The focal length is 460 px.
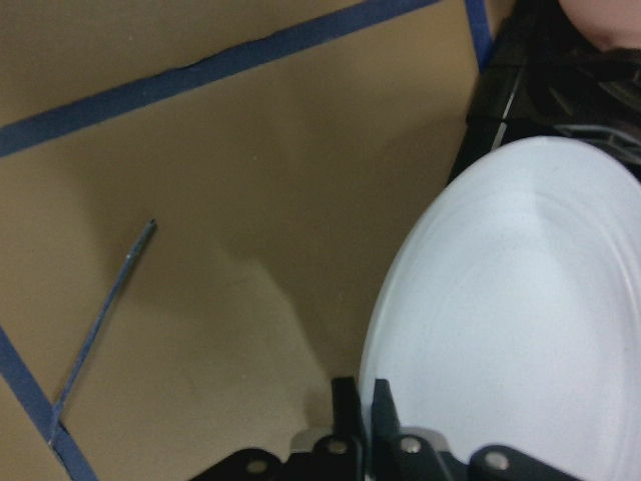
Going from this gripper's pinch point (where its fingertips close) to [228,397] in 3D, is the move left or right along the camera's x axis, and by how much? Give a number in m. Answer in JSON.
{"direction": "left", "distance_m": 0.056}

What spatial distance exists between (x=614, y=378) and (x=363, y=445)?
0.508 feet

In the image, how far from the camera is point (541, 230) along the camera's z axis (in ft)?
0.61

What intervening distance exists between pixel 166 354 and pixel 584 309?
183 mm

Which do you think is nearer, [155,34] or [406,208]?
[155,34]

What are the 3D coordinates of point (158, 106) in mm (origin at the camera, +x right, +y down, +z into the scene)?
(-64, -53, 181)

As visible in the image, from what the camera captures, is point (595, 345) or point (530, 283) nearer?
point (530, 283)

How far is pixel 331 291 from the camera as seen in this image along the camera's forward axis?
0.22 meters

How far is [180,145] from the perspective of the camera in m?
0.19

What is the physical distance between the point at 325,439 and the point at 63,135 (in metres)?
0.14

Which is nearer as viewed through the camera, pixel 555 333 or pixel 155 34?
pixel 155 34

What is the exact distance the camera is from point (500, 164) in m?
0.16

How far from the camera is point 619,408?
0.703ft

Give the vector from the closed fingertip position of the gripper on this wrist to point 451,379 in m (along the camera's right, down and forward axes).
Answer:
(0.036, -0.006, 0.015)

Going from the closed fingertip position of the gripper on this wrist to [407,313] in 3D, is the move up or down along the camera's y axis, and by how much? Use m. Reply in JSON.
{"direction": "up", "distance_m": 0.032}

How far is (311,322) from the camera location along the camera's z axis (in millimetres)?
217

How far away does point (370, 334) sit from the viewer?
140 mm

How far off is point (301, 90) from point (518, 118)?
97mm

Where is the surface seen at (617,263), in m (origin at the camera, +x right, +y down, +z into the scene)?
(0.128, 0.009, 0.202)

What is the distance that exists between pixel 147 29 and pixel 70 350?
0.13 metres

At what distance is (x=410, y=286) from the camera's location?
0.16 meters

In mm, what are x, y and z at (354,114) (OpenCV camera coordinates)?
(13, -56, 203)

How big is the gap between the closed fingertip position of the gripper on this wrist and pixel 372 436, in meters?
0.04

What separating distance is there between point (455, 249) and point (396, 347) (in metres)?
0.04

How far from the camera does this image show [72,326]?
188 millimetres
